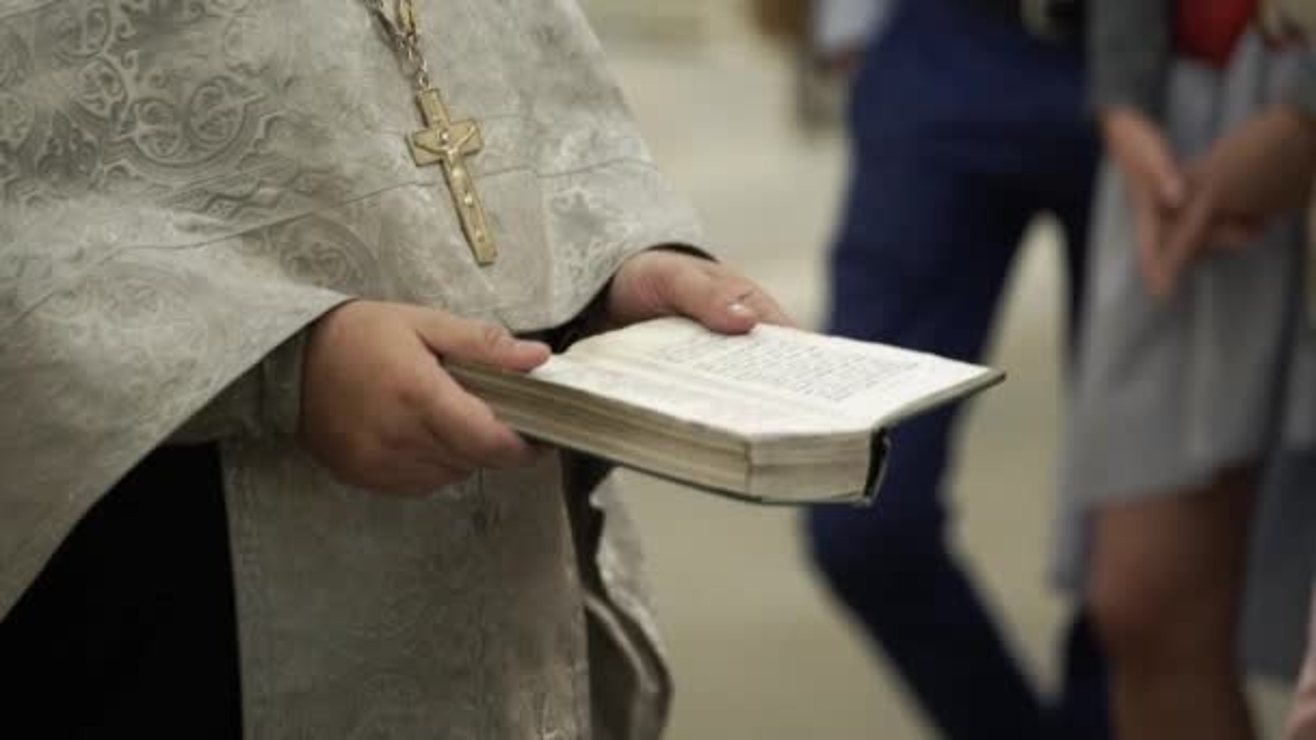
camera-to-point <1193, 325> distance - 10 ft
camera-to-point <24, 243> distance - 6 ft
camera-to-gray dress at <1182, 342> distance - 10 ft
camera-to-crucifix figure at <455, 167> distance - 6 ft
camera-to-open book at <730, 405> distance - 5 ft
camera-to-point <907, 11> distance - 10 ft
camera depth of point <871, 399> - 5 ft
